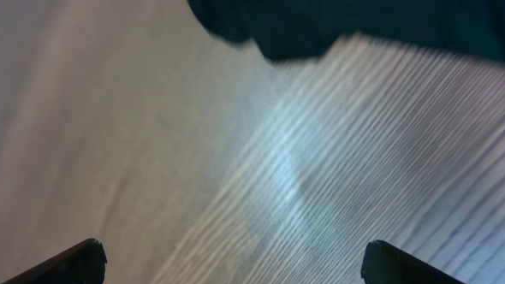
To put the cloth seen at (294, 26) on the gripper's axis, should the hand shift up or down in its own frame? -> It's up in the gripper's frame.
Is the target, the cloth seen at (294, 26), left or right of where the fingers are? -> Right, that's it.
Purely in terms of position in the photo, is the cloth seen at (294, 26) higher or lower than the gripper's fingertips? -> The cloth seen at (294, 26) is higher in the photo.
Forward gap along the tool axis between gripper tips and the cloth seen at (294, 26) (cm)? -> I'd say 22.4 cm.
